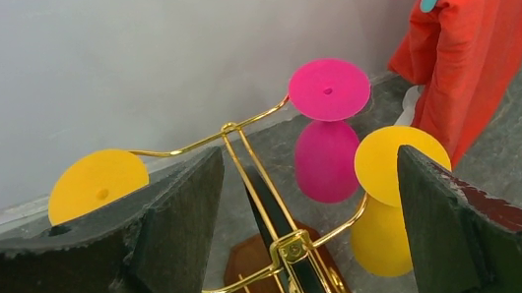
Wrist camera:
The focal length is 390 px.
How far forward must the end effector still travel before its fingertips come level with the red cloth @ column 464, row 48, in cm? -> About 16.9 centimeters.
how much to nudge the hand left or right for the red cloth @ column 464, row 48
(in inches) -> 5.3 inches to the right.
